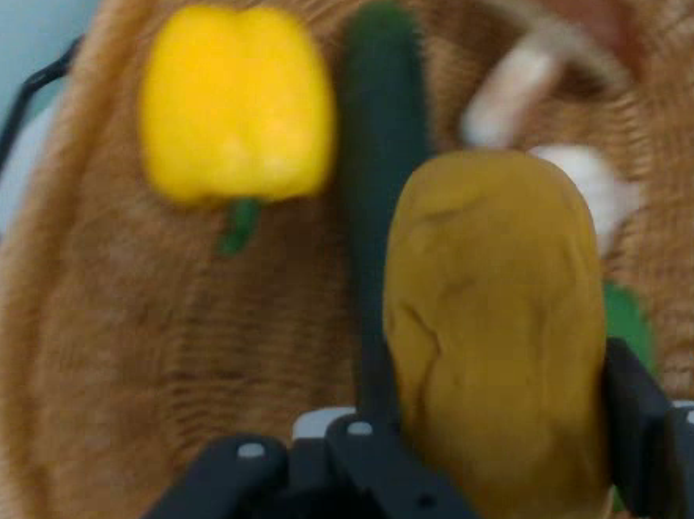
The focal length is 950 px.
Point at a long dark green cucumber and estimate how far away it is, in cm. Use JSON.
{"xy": [380, 96], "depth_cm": 37.3}
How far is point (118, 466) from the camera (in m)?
0.363
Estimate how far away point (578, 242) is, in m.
0.177
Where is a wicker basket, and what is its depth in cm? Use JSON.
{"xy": [99, 362], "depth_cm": 37.2}
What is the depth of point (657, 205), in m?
0.388
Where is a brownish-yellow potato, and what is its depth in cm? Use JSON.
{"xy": [493, 332], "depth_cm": 17.0}
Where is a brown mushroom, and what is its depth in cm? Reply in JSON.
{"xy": [543, 25], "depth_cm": 36.1}
